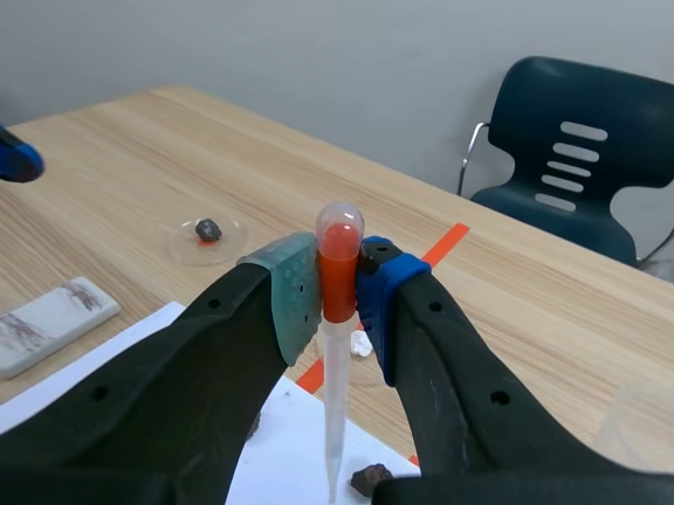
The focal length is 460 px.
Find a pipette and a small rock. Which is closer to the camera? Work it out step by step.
Pipette: at (339, 221), depth ≈ 10.3 cm
Small rock: at (359, 484), depth ≈ 32.6 cm
Comparison: 10.3 < 32.6
Closer to the camera: pipette
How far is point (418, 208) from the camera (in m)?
0.640
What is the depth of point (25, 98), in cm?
104.2
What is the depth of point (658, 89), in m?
1.004
